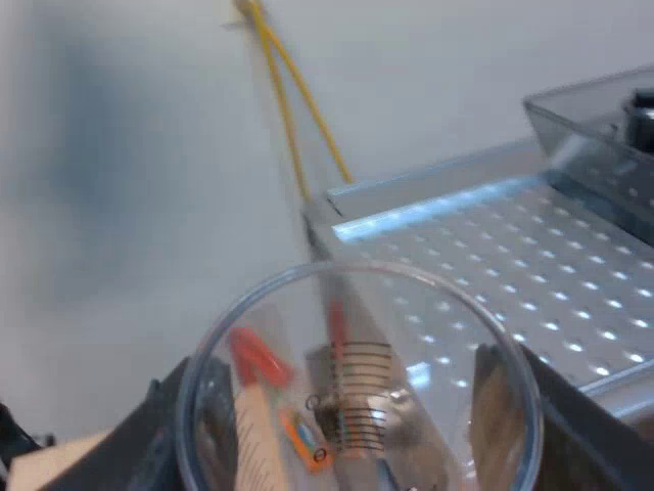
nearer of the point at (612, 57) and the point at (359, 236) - The point at (359, 236).
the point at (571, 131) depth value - 37 centimetres.
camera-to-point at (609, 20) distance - 122 centimetres.
